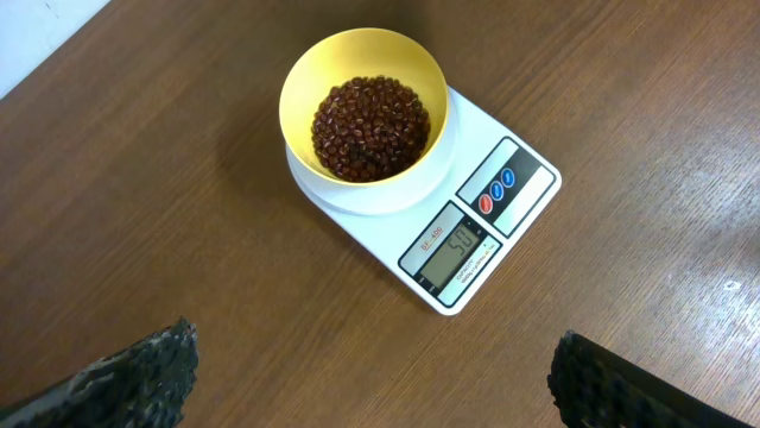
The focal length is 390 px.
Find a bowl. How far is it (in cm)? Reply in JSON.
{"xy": [371, 52], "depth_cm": 29.7}
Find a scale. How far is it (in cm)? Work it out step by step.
Position in the image: (442, 221)
Opposite edges: (361, 244), (477, 107)
Apparent span = √((477 - 361)² + (244 - 107)²) = 180 px
Actual span ≈ 15.2 cm
Distance = focal length · actual span / apparent span = 390 · 15.2 / 180 = 32.9 cm
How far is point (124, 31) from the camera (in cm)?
40.5
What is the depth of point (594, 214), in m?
0.323
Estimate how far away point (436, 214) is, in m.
0.312
